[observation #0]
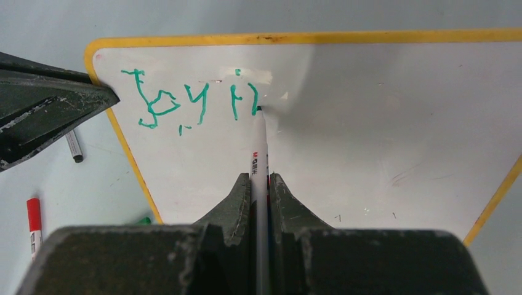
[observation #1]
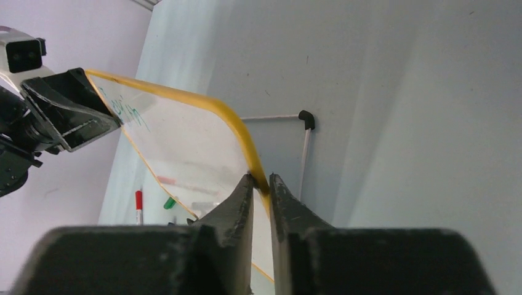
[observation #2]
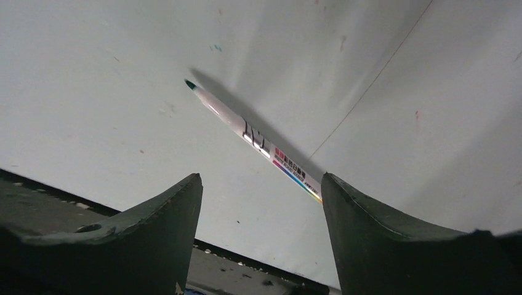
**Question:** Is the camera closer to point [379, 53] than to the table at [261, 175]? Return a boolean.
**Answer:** True

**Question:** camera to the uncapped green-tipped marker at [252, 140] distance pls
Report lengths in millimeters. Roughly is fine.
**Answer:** 171 millimetres.

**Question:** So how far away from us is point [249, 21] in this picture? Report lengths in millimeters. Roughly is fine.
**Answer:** 140 millimetres.

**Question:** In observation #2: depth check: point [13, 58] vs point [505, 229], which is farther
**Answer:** Point [505, 229].

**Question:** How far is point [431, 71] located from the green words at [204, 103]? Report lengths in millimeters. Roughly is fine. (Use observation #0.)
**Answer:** 143 millimetres.

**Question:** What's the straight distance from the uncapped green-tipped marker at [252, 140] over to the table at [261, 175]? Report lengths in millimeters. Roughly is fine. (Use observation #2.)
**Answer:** 32 millimetres.

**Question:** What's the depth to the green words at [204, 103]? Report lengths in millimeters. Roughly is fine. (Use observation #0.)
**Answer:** 187 millimetres.

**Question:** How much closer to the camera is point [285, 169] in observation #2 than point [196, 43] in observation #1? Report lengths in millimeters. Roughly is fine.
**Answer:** 344 millimetres.

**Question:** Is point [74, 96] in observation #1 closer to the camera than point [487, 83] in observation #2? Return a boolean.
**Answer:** False

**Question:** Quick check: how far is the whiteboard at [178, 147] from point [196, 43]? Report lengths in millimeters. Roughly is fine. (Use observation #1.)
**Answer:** 372 millimetres.

